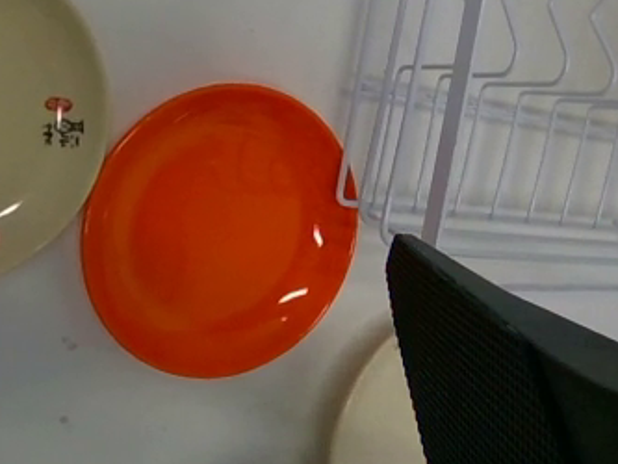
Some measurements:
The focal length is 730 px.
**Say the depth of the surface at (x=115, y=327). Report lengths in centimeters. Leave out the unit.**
34.3

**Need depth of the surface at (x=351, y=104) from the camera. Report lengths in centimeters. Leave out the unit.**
39.1

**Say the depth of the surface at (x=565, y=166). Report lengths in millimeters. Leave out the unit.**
484

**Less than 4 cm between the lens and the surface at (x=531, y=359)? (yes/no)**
no

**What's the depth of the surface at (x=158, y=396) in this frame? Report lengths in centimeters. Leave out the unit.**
37.8

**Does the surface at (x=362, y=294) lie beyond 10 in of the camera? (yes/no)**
yes

